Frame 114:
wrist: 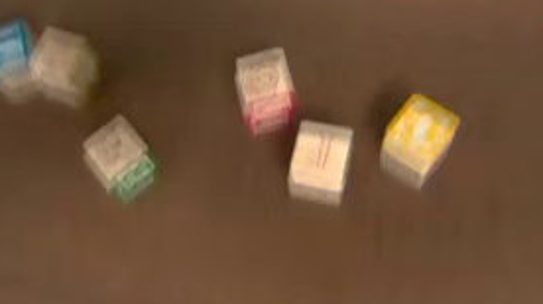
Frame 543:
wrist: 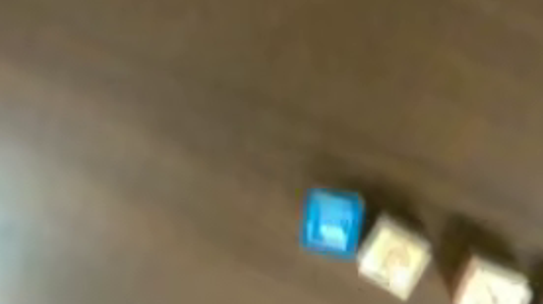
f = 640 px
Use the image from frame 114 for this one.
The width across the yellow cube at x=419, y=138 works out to 0.035 m.
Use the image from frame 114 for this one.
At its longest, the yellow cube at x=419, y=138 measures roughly 0.051 m.
